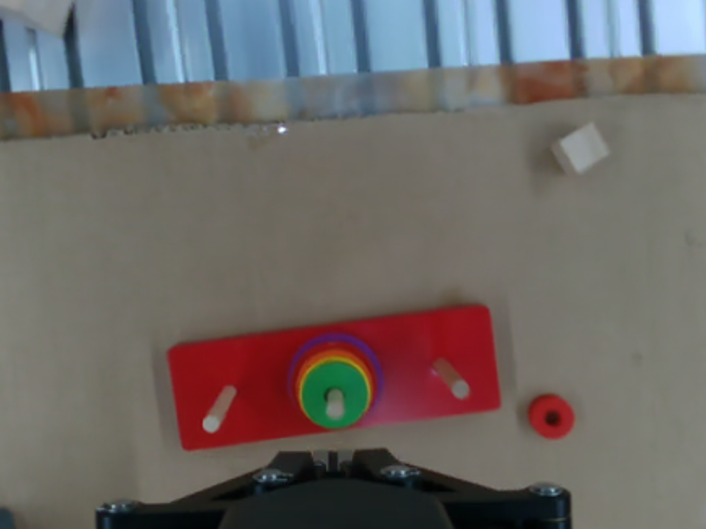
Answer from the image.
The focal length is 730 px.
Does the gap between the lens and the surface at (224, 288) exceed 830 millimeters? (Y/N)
N

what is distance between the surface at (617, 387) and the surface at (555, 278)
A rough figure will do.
Looks like 73 millimeters.

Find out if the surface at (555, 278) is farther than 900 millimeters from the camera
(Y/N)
N

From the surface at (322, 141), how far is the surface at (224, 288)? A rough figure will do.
Best guess: 98 millimeters.

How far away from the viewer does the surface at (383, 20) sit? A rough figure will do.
Estimated at 412 millimeters.

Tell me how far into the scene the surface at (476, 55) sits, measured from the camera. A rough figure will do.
It's 415 millimeters away.

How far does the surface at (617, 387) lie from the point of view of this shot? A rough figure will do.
The camera is 423 millimeters from the surface at (617, 387).

